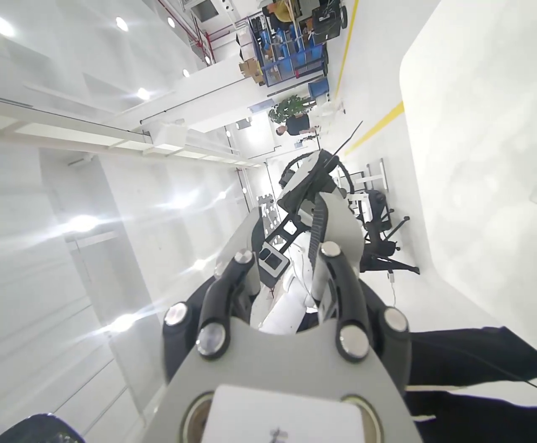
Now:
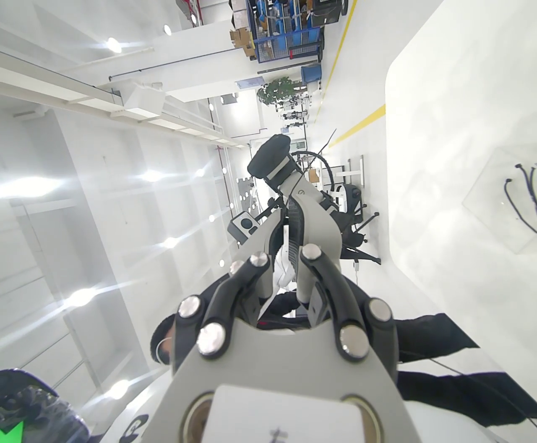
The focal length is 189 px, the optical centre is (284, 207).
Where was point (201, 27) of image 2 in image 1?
[214, 65]
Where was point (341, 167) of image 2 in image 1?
[360, 173]
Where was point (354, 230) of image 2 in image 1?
[383, 237]
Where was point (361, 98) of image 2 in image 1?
[372, 102]
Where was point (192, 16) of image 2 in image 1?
[206, 57]
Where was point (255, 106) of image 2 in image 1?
[268, 127]
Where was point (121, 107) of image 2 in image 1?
[151, 145]
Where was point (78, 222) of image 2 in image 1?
[119, 252]
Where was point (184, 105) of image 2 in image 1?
[204, 136]
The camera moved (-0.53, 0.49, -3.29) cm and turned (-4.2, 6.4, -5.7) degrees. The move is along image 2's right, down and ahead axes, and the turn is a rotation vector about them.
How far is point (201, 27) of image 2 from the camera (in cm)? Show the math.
Same point in image 1: (214, 65)
Lens distortion: small
Corrected for the turn = (214, 65) rotated by (4.2, -6.4, 5.7) degrees = (201, 26)
Shift in y = 26 - 27 = -1 px, too small to triangulate
Depth by eye ≈ 499.5 cm
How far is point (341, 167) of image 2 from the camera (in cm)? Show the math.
Same point in image 1: (360, 173)
Lens distortion: small
Corrected for the turn = (360, 173) rotated by (4.2, -6.4, 5.7) degrees = (341, 167)
Shift in x = 341 - 341 = 0 px, too small to triangulate
Depth by eye ≈ 403.7 cm
